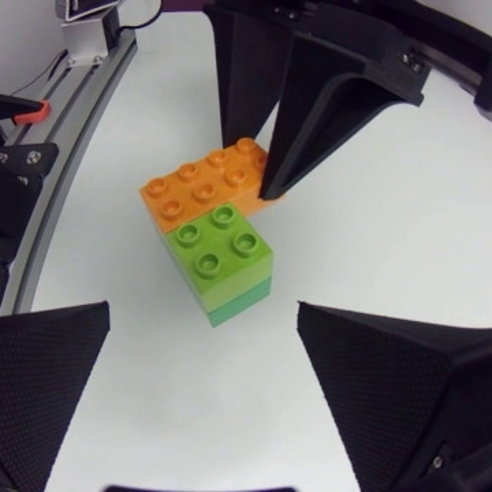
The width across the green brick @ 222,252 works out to 3.2 cm.
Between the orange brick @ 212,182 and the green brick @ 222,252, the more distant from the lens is the orange brick.
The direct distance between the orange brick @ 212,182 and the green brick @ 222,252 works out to 3.8 cm.
